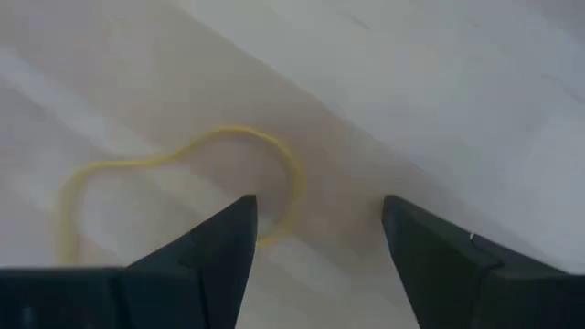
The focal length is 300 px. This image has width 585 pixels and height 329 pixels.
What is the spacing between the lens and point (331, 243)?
0.362ft

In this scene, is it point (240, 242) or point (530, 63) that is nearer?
point (240, 242)

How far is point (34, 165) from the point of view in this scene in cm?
11.1

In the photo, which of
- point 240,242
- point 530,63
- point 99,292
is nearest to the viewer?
point 99,292

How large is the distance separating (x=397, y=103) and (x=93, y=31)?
0.369 feet

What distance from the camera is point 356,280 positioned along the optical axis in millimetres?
111

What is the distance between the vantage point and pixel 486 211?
10.8cm

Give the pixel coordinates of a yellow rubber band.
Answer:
[166, 159]

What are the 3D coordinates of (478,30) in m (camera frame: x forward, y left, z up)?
(0.103, -0.066, 0.047)

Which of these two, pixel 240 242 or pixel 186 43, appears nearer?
pixel 240 242

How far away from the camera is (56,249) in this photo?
0.370 feet

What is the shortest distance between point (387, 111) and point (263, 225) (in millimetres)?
61

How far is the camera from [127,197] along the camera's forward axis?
111mm

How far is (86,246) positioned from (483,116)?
0.155 m

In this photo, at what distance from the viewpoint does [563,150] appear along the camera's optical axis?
0.347ft

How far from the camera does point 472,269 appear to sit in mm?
61

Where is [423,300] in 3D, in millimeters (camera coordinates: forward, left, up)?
(80, -36, -37)

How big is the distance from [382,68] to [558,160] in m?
0.072
